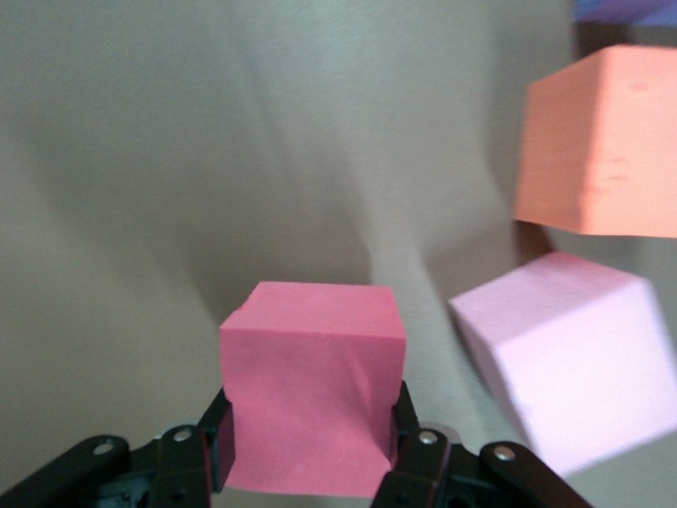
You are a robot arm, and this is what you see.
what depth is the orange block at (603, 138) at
About 13.7 cm
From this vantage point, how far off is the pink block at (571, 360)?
About 15.1 cm
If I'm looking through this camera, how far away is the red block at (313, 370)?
About 13.3 cm
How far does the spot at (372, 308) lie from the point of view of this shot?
About 15.3 cm
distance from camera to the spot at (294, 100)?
About 18.9 cm
